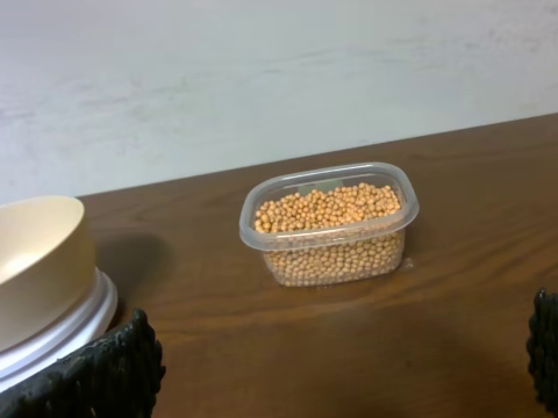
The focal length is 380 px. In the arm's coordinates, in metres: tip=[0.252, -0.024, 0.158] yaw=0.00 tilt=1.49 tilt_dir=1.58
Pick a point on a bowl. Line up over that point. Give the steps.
Bowl: pixel (28, 239)
Going straight down, the gripper lands: below the picture
Error right in the picture ≈ -0.321 m
Error up in the picture ≈ 0.241 m
Picture right, in the arm's axes = (cos(yaw), sin(yaw)) = (cos(0.00), sin(0.00)) = (1.000, 0.000)
Picture up, in the arm's axes = (-sin(yaw), cos(yaw)) = (0.000, 1.000)
Move = error right * picture right + error up * picture up = -0.321 * (1.000, 0.000) + 0.241 * (0.000, 1.000) = (-0.321, 0.241) m
Goal = tip + move = (0.252, -0.024) + (-0.321, 0.241) = (-0.069, 0.217) m
Distance to move = sqrt((-0.321)^2 + 0.241^2) = 0.401 m
Lined up before moving (within 0.02 m)? 0.401 >= 0.02, so no
